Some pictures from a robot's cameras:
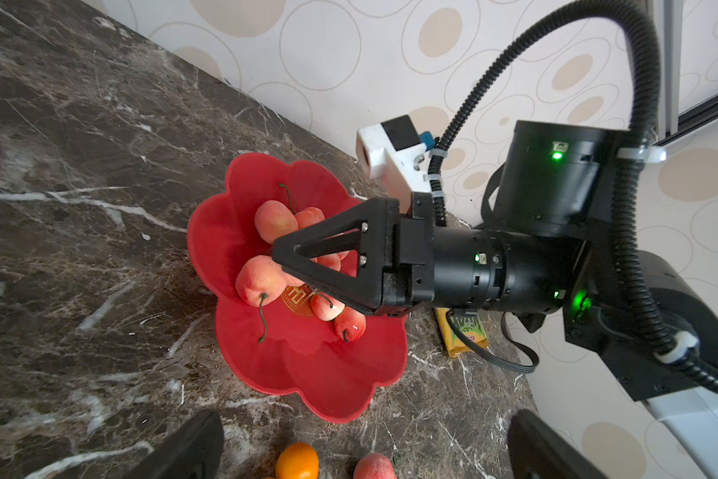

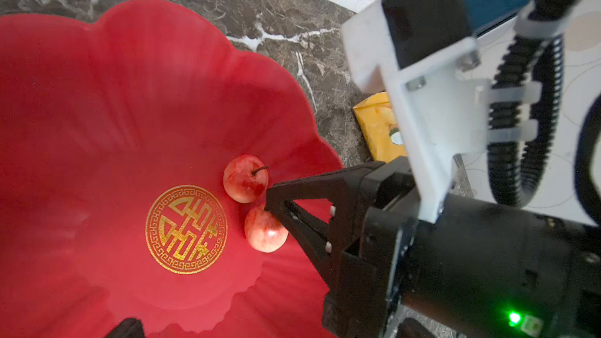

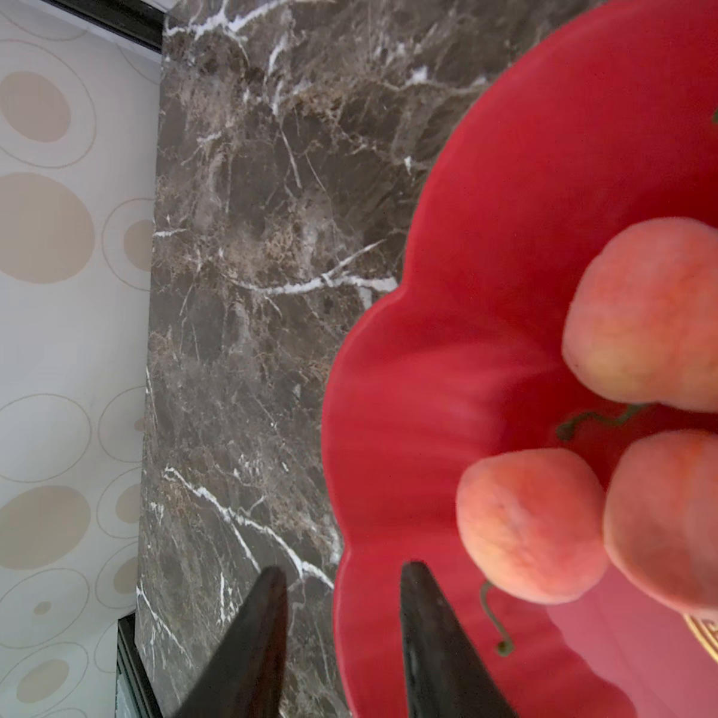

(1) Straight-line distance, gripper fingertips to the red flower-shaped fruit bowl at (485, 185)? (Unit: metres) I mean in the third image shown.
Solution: approx 0.10m
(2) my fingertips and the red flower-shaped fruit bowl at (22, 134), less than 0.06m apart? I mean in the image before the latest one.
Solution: no
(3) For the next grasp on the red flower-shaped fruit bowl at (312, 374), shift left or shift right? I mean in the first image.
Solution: Left, judging by the image.
